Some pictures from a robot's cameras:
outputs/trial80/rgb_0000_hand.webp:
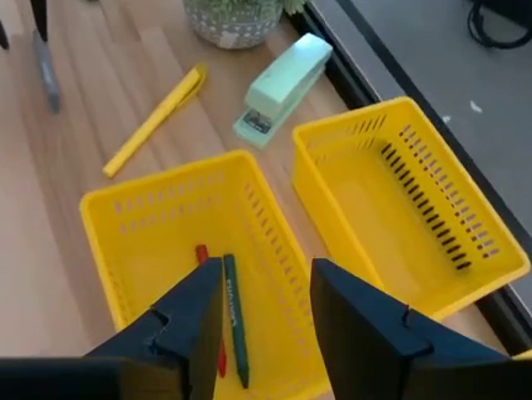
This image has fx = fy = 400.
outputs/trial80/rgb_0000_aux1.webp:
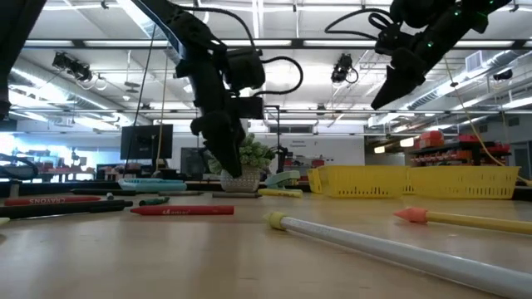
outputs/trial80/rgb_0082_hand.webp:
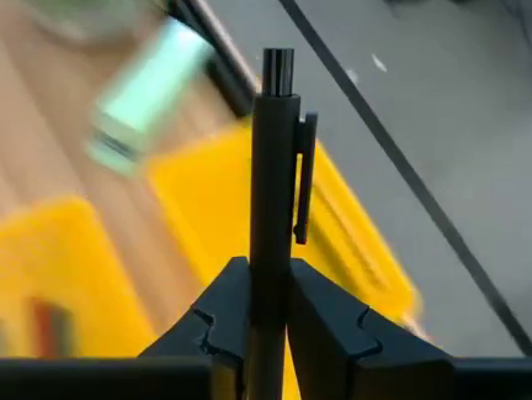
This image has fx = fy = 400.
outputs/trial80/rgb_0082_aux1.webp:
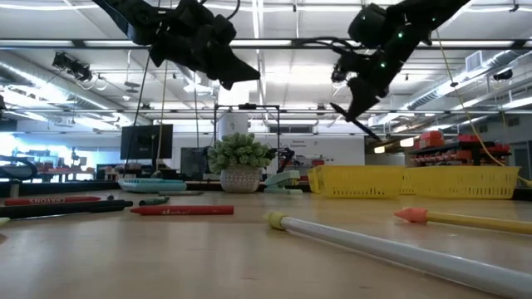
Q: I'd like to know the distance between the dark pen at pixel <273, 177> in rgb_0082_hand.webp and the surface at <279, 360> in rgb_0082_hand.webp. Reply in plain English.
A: Approximately 4.7cm.
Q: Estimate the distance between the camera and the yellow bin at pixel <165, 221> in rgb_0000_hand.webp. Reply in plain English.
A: Around 28.3cm.
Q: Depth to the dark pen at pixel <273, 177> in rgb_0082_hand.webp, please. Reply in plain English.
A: That's 9.0cm.
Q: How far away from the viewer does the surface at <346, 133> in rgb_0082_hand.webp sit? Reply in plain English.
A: That's 149.4cm.
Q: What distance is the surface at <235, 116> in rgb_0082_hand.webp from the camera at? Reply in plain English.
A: Somewhere near 32.6cm.
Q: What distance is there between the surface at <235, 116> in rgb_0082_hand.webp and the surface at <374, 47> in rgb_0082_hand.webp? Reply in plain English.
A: Around 157.7cm, point to point.
